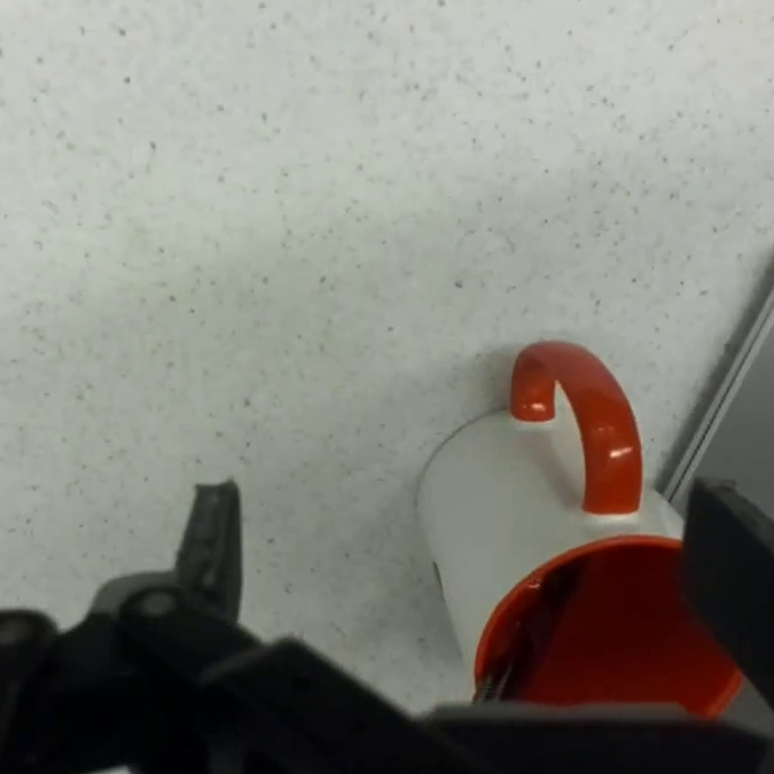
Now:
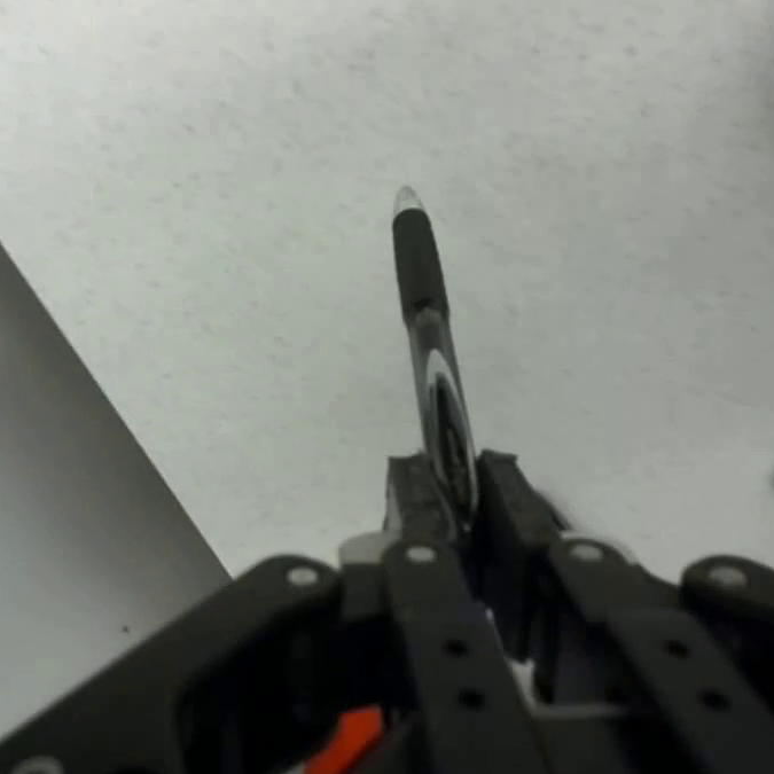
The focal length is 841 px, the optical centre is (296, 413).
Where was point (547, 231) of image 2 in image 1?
hidden
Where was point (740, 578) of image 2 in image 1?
on the gripper
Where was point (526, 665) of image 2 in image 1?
on the gripper
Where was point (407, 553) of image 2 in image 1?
on the gripper
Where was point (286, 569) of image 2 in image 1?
on the gripper
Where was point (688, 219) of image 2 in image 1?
hidden
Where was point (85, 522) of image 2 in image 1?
out of view
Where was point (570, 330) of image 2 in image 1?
hidden
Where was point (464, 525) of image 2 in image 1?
on the gripper
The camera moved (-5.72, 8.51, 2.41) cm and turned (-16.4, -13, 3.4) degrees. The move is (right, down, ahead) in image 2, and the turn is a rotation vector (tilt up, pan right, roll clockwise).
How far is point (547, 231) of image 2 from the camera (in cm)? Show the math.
In image 1: hidden, so can't triangulate
Estimated depth ≈ 35.8 cm
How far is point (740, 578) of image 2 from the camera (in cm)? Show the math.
In image 1: it moves with the camera, so can't triangulate
Estimated depth ≈ 11.8 cm
